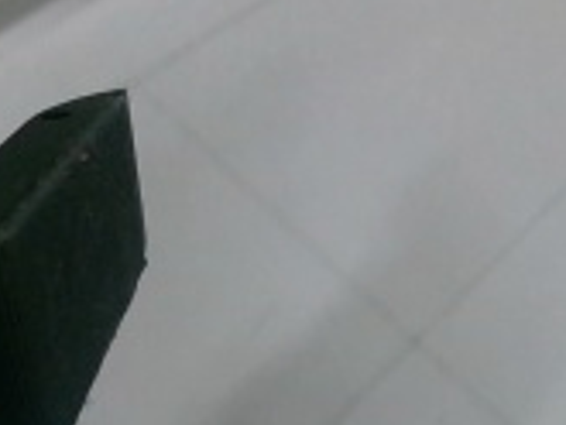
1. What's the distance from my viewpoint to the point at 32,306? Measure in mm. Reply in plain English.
The distance from the camera to the point at 32,306 is 80mm.
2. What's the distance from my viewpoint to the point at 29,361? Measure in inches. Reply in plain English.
Measured from the camera, the point at 29,361 is 3.1in away.
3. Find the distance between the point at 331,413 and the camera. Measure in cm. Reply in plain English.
Relative to the camera, the point at 331,413 sits at a depth of 14.3cm.
